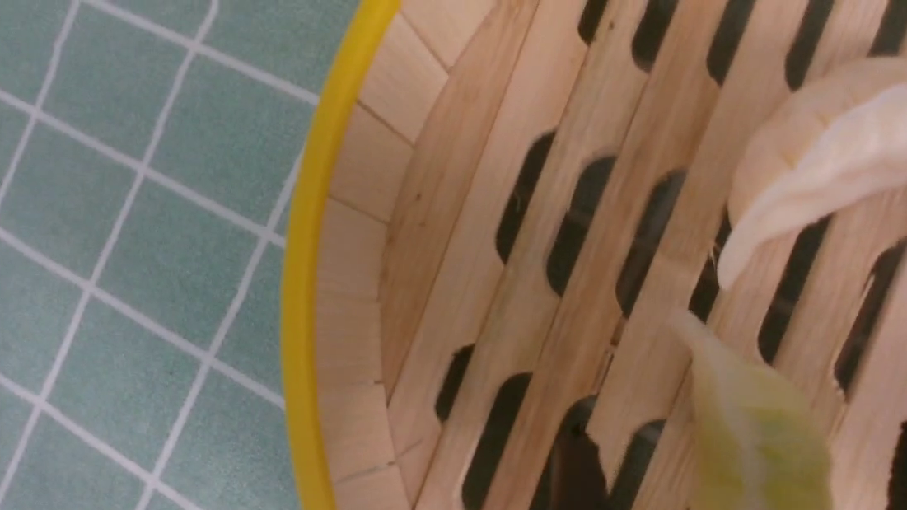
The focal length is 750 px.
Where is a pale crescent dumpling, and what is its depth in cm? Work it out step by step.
Position in the image: (862, 133)
Opposite edges: (796, 92), (856, 200)
Apparent span = sqrt((856 - 796)^2 + (200 - 92)^2) = 124 px
True span: about 2.3 cm
Distance = focal length * true span / apparent span = 750 * 2.3 / 124 = 13.9 cm
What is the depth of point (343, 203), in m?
0.151
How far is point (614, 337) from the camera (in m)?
0.154
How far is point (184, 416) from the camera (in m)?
0.221
